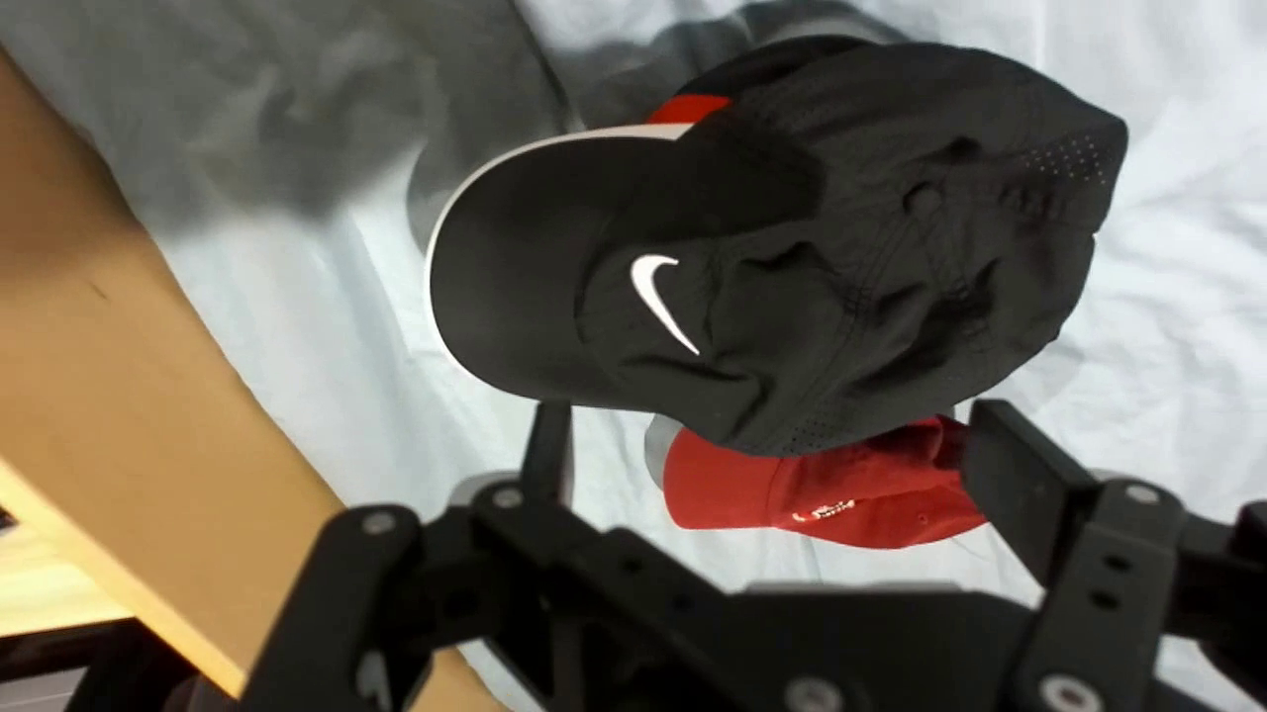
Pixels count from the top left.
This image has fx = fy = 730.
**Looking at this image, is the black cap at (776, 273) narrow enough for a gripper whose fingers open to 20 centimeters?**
yes

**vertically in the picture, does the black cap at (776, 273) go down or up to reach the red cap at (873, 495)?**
down

